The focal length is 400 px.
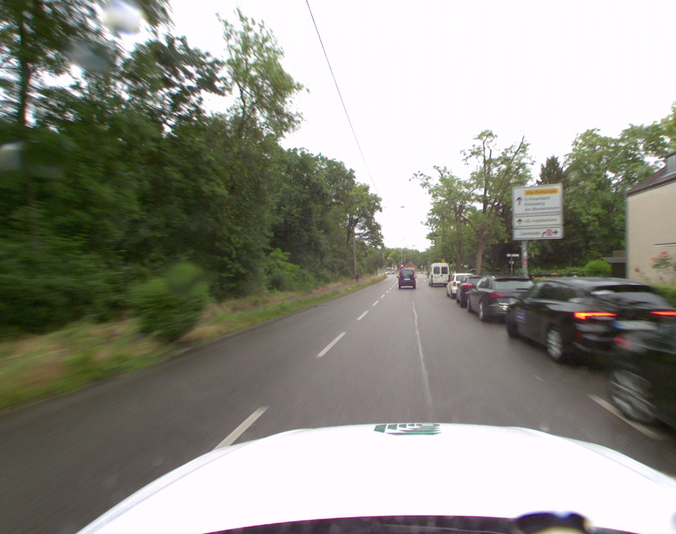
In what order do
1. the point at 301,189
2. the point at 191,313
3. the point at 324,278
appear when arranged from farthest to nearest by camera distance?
the point at 324,278
the point at 301,189
the point at 191,313

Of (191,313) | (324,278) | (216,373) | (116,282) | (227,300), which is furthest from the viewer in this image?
(324,278)

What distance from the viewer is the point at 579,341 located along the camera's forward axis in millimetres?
5560

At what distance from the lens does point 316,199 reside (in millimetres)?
43924

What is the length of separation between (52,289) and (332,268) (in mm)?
49689

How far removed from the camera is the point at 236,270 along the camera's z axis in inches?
970

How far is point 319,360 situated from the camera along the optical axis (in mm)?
7219

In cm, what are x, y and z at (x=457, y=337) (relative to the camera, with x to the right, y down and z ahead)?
(276, 161, 888)

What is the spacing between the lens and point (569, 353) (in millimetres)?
6055

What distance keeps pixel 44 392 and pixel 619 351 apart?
7.41 meters

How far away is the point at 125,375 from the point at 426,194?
34882 mm

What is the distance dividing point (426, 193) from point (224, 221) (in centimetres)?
2284

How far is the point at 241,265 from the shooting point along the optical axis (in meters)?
25.8

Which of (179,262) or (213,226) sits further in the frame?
(213,226)

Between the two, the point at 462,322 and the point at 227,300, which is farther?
the point at 227,300

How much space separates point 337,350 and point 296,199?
35.8m

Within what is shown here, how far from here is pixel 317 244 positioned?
4671cm

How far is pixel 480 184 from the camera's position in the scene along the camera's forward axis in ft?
91.6

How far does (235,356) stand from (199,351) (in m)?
1.95

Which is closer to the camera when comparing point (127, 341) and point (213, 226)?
point (127, 341)

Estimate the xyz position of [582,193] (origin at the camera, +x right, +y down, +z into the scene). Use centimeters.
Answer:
(2214, -654, 3327)

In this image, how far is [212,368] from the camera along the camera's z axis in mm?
7213

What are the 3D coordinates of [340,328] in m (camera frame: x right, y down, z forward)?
(0.14, 1.68, 11.21)
